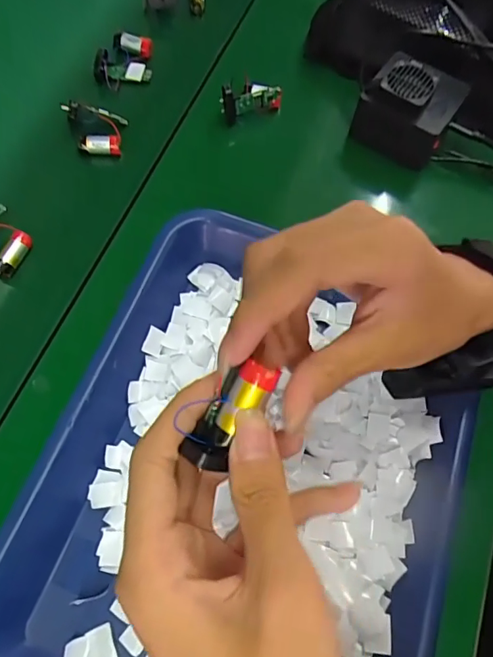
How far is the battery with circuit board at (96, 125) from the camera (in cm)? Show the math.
Edge pixels: (69, 124), (128, 124)
Real size ≈ 5.2 cm
Size in the image = 128 - 69 = 59 px
Focal length ≈ 460 px
Distance from the camera = focal length · real size / size in the image = 460 · 5.2 / 59 = 40.5 cm
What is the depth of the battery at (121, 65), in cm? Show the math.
Edge pixels: (93, 70), (151, 71)
Real size ≈ 5.6 cm
Size in the image = √((151 - 93)² + (71 - 70)²) = 58 px
Distance from the camera = focal length · real size / size in the image = 460 · 5.6 / 58 = 44.4 cm
